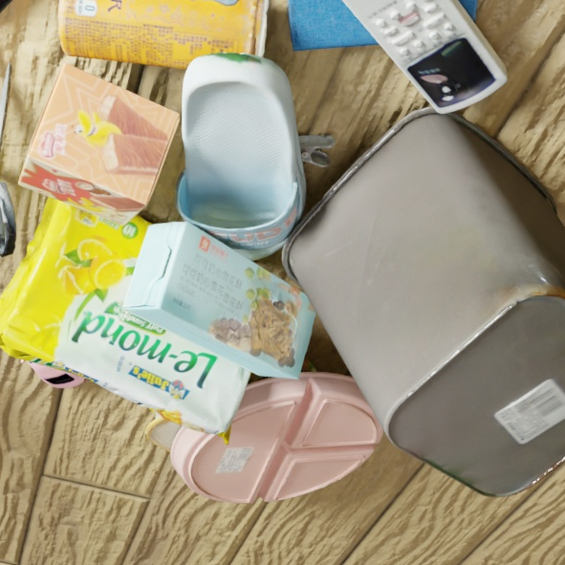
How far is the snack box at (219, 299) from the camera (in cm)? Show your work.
Edge pixels: (136, 258), (309, 342)
Physical size across the line of sight ≈ 16.0 cm
Size in the image = sqrt((309 - 136)^2 + (342 - 258)^2) = 192 px
Focal length ≈ 880 px
Distance = focal length * physical size / size in the image = 880 * 16.0 / 192 = 73.3 cm
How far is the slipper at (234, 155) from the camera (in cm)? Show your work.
Edge pixels: (252, 55), (252, 258)
Physical size across the line of sight ≈ 15.8 cm
Size in the image = 258 - 55 = 203 px
Distance = focal length * physical size / size in the image = 880 * 15.8 / 203 = 68.5 cm
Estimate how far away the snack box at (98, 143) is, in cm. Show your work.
Edge pixels: (38, 122), (160, 170)
Physical size across the line of sight ≈ 10.2 cm
Size in the image = sqrt((160 - 38)^2 + (170 - 122)^2) = 131 px
Distance = focal length * physical size / size in the image = 880 * 10.2 / 131 = 68.5 cm
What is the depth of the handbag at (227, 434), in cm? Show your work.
Edge pixels: (146, 427), (316, 370)
Physical size across the line of sight ≈ 18.5 cm
Size in the image = sqrt((316 - 146)^2 + (427 - 370)^2) = 179 px
Distance = focal length * physical size / size in the image = 880 * 18.5 / 179 = 90.9 cm
